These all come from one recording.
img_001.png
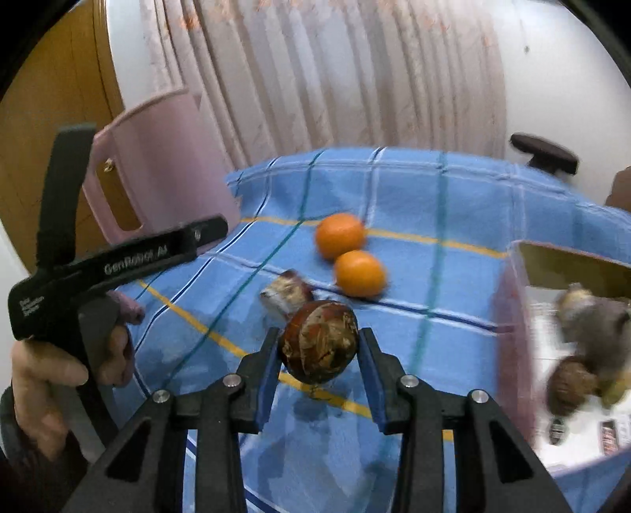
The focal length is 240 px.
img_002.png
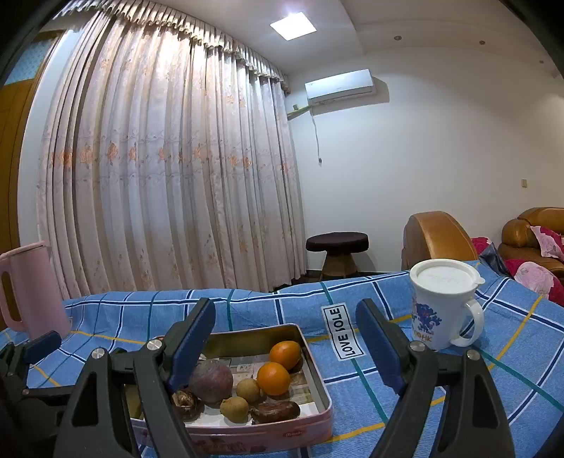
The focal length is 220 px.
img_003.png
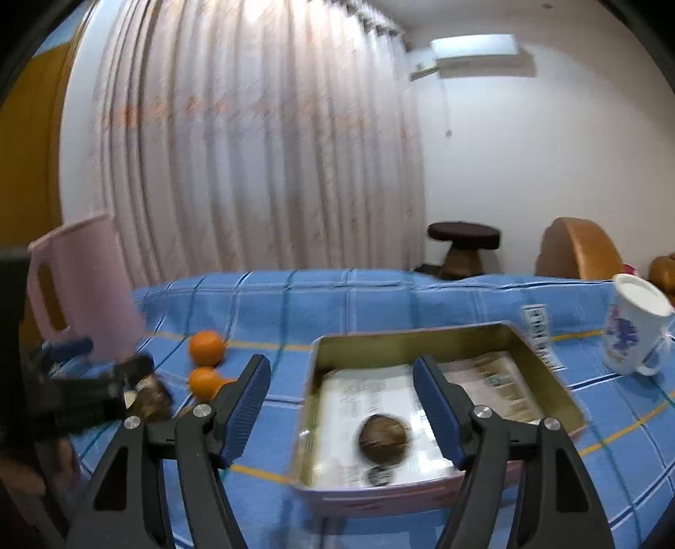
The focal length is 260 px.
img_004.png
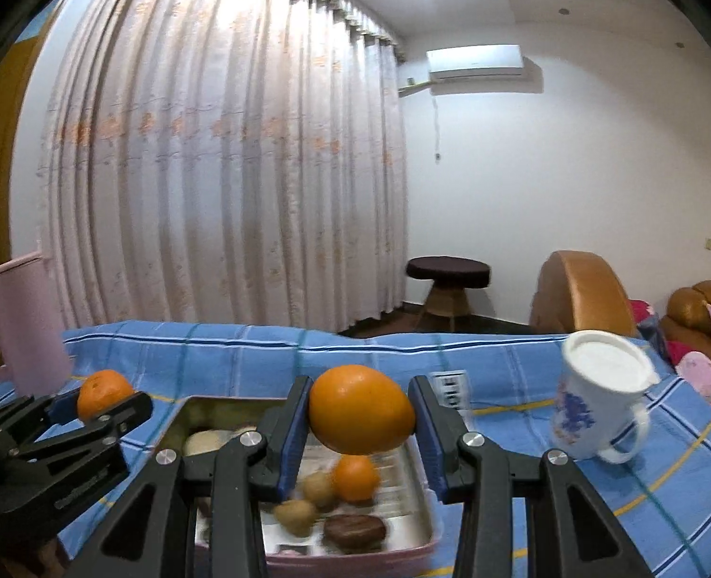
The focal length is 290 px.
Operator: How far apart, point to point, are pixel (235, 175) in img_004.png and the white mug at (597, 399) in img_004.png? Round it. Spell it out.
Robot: one hundred thirty-seven centimetres
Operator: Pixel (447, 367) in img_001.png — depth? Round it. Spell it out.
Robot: thirteen centimetres
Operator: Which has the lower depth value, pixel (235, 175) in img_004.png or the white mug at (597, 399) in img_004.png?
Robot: the white mug at (597, 399) in img_004.png
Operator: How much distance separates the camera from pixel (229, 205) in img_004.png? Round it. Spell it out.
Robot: one hundred seventeen centimetres
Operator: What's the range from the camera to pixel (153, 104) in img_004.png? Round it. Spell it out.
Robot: seventy-three centimetres
